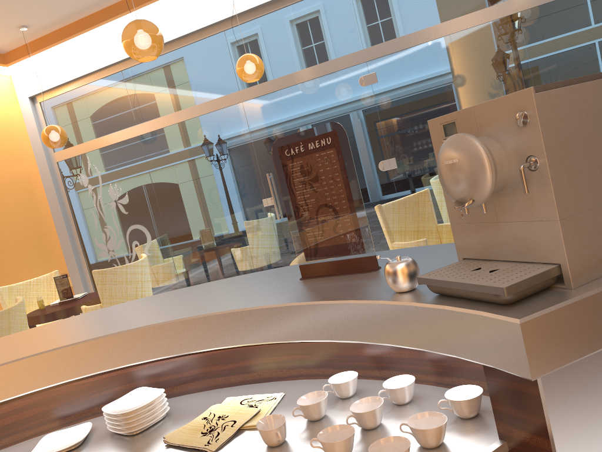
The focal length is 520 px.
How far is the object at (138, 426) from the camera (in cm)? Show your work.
Edges: (106, 426), (168, 410)
Real span ≈ 18.3 cm
Span in pixels = √((168 - 106)² + (426 - 410)²) = 64 px
Depth = focal length × real span / span in pixels = 520 × 18.3 / 64 = 148.7 cm
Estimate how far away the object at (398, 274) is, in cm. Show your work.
Edges: (376, 256), (416, 287)
Real span ≈ 10.8 cm
Span in pixels = √((416 - 376)² + (287 - 256)²) = 51 px
Depth = focal length × real span / span in pixels = 520 × 10.8 / 51 = 110.1 cm
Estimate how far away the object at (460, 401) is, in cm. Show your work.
Edges: (438, 402), (481, 402)
Real span ≈ 9.1 cm
Span in pixels = 481 - 438 = 43 px
Depth = focal length × real span / span in pixels = 520 × 9.1 / 43 = 110.0 cm
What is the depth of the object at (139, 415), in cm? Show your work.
Edges: (106, 420), (168, 403)
Real span ≈ 18.4 cm
Span in pixels = √((168 - 106)² + (420 - 403)²) = 64 px
Depth = focal length × real span / span in pixels = 520 × 18.4 / 64 = 149.5 cm
